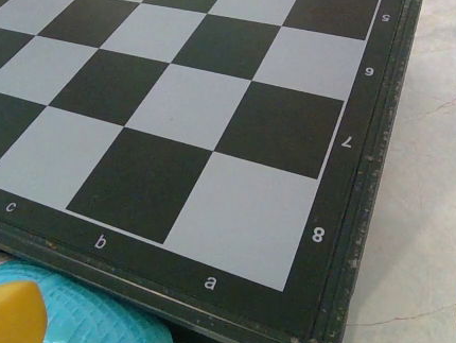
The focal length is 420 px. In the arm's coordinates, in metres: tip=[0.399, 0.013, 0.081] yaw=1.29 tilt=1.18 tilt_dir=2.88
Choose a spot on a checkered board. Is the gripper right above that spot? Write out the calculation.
Checkered board: pixel (159, 121)
Going straight down, the gripper lands at: (256, 340)
Offset right in the image ≈ -0.036 m
Offset up in the image ≈ 0.083 m
Image right, in the arm's axes = (cos(yaw), sin(yaw)) = (cos(1.29), sin(1.29)) = (0.277, 0.961)
Image up, in the arm's axes = (-sin(yaw), cos(yaw)) = (-0.961, 0.277)
Move = offset right * image right + offset up * image up = -0.036 * (0.277, 0.961) + 0.083 * (-0.961, 0.277) = (-0.090, -0.012) m
New position = tip + move = (0.399, 0.013) + (-0.090, -0.012) = (0.309, 0.001) m
Distance to move = sqrt((-0.090)^2 + (-0.012)^2) = 0.091 m
Lined up (within 0.02 m)? 0.091 >= 0.02, so no
